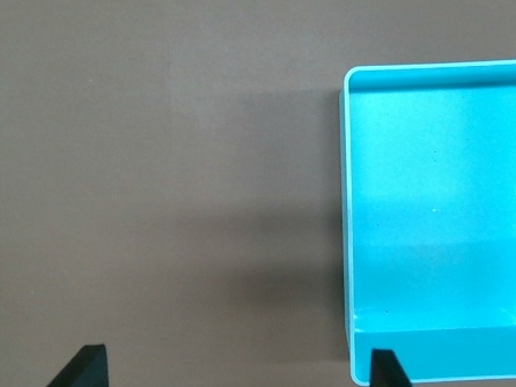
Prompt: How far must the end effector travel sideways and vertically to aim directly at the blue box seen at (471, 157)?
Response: I'd say 24.6 cm right and 6.4 cm up.

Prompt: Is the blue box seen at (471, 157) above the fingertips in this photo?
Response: Yes.

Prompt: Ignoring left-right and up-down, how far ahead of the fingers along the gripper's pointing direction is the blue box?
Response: 36.4 cm from the fingertips.

